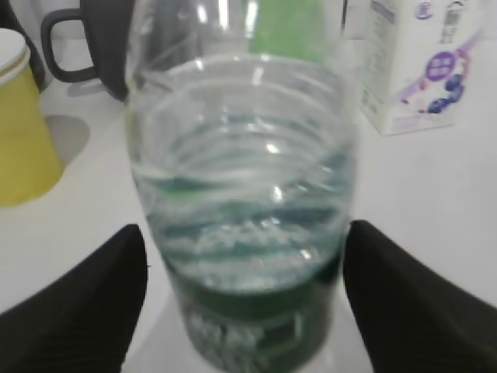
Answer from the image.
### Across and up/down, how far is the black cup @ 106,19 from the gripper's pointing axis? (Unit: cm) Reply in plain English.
The gripper should go 9.3 centimetres left and 6.0 centimetres up.

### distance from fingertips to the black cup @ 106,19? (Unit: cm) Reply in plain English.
Distance is 21.9 centimetres.

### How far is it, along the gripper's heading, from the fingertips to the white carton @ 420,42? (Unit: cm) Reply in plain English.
About 12.7 centimetres.

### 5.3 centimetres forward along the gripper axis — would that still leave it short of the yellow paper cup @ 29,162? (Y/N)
Y

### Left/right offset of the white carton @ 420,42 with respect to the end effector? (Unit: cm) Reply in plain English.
Just about 10.1 centimetres right.

